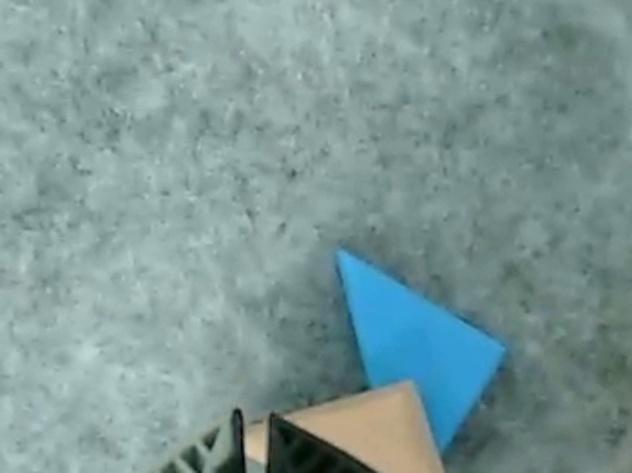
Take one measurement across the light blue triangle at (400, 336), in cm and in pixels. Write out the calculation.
Real span ~ 1.8 cm
Endpoints: (370, 385), (425, 299)
Apparent span = sqrt((425 - 370)**2 + (385 - 299)**2) = 102 px
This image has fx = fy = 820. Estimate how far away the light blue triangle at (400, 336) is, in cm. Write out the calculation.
Depth = focal length * real span / apparent span = 820 * 1.8 / 102 = 14.5 cm
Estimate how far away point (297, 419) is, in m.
0.138
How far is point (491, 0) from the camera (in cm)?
14.7
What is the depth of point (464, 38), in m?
0.147
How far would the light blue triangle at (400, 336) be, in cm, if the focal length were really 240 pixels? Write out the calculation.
Depth = focal length * real span / apparent span = 240 * 1.8 / 102 = 4.2 cm
